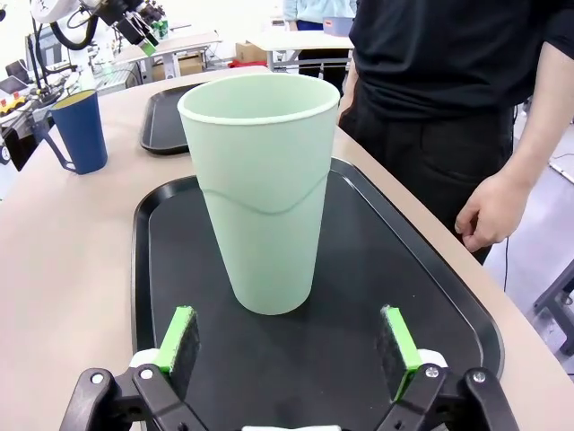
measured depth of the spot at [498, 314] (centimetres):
23.4
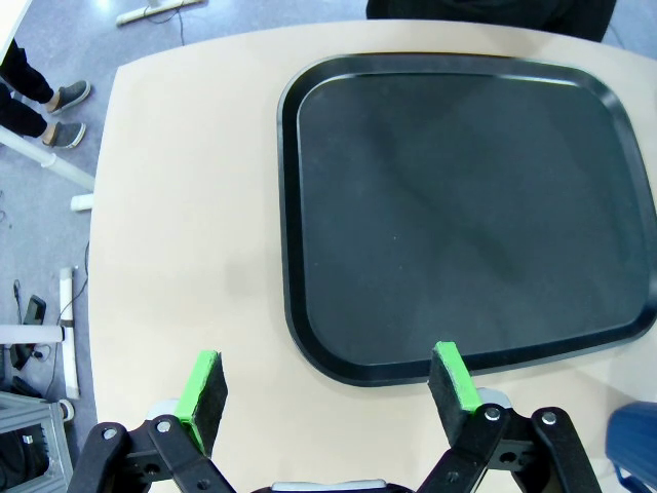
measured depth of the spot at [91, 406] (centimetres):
111.1
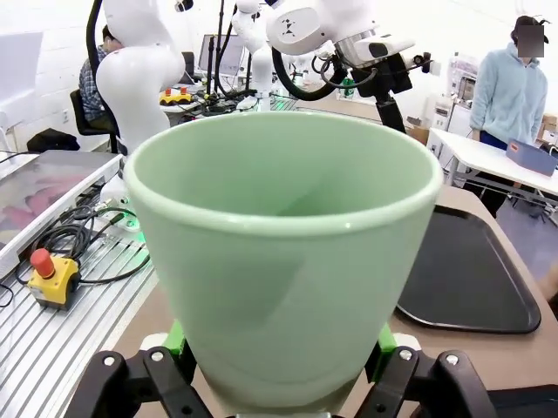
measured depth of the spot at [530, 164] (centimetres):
116.9
